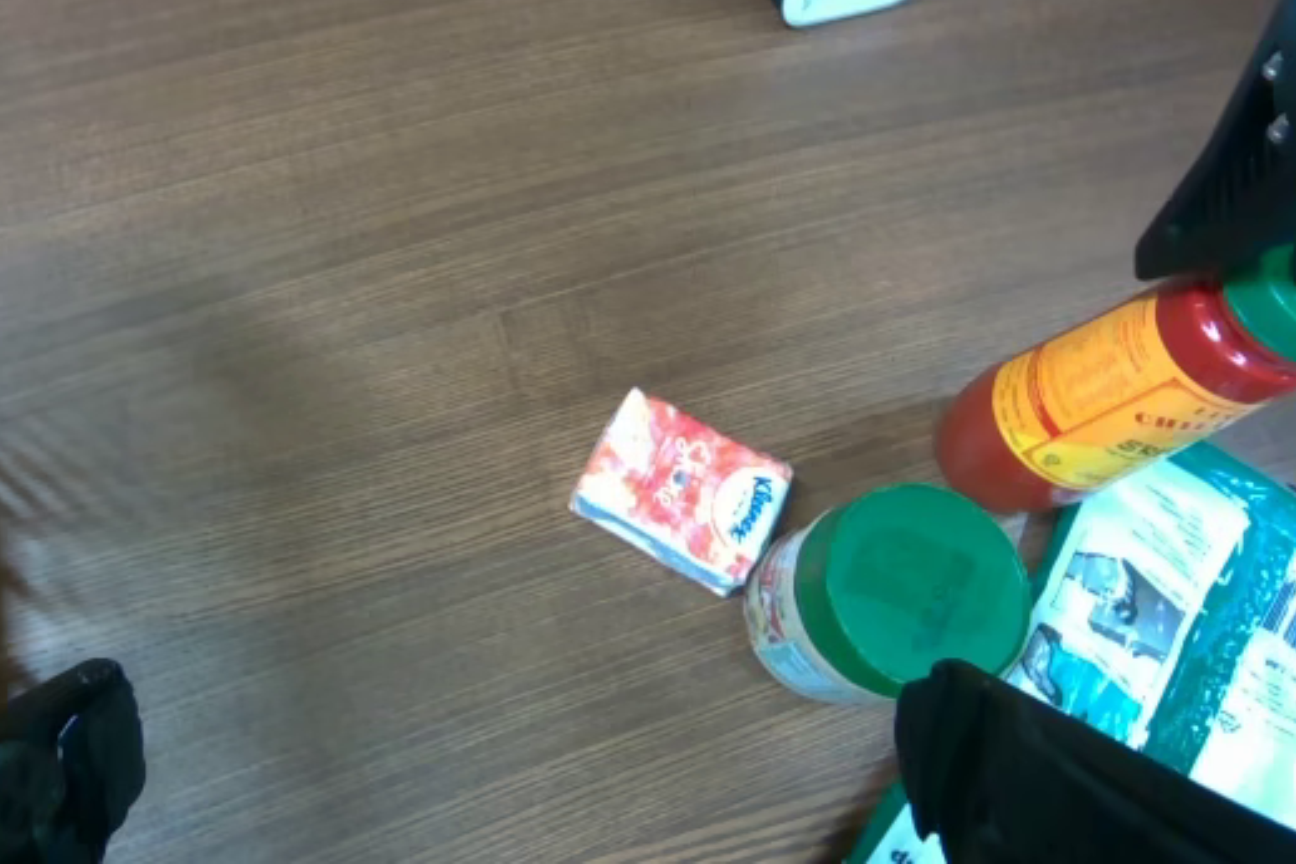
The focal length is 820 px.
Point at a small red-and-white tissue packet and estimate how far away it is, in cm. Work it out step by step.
Position in the image: (676, 488)
Edge pixels: (595, 450), (768, 536)
Size in the image = sqrt((768 - 595)^2 + (536 - 450)^2) = 193 px
Real size ≈ 7.4 cm
Depth = focal length * real size / size in the image = 820 * 7.4 / 193 = 31.4 cm
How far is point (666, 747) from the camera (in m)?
0.307
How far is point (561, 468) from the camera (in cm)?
34.3
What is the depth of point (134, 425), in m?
0.339
